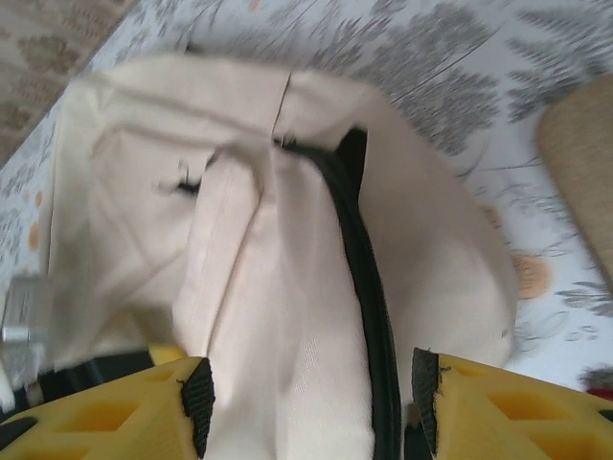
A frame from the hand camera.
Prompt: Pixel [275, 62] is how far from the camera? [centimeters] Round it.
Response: 33 centimeters, roughly.

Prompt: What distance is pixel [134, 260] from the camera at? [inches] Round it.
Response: The camera is 13 inches from pixel [134, 260].

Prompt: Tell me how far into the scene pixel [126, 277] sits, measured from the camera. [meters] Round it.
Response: 0.33 meters.

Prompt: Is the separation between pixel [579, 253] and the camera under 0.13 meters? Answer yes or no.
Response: no

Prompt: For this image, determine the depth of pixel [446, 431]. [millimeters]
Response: 75 millimeters.

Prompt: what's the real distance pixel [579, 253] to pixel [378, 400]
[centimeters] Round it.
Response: Around 15 centimeters.

